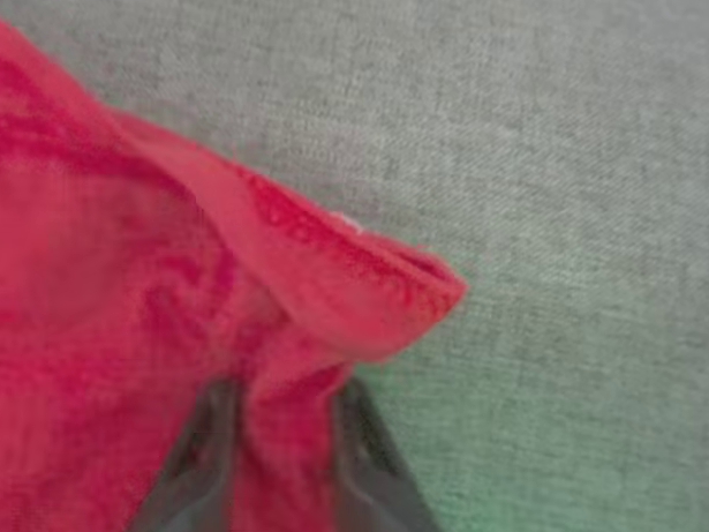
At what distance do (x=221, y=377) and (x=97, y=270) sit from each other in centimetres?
3.2

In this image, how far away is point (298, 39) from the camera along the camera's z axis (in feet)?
0.423

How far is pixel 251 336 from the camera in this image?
0.344 feet

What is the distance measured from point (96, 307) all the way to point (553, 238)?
9.2cm

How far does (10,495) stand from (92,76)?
87mm

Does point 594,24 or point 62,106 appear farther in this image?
point 594,24

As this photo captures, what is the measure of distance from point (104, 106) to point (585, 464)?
118mm

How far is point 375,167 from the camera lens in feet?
0.406

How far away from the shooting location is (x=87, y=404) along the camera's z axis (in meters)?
0.098

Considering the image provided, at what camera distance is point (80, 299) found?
0.101 meters

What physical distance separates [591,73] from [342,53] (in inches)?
2.22

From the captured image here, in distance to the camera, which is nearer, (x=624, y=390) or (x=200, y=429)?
(x=200, y=429)

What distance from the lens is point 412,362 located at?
0.113 metres

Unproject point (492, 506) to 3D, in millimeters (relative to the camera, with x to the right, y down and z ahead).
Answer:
(25, 45, 108)

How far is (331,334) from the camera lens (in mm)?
102

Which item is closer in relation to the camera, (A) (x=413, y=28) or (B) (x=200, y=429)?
(B) (x=200, y=429)

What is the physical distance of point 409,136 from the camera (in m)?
0.127

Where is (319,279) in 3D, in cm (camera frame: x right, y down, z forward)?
(-0.6, 0.3, 10.2)

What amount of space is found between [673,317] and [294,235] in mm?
78

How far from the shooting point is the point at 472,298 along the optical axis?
11.7 cm

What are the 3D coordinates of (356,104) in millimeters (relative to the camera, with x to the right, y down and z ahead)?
(0, -35, 127)
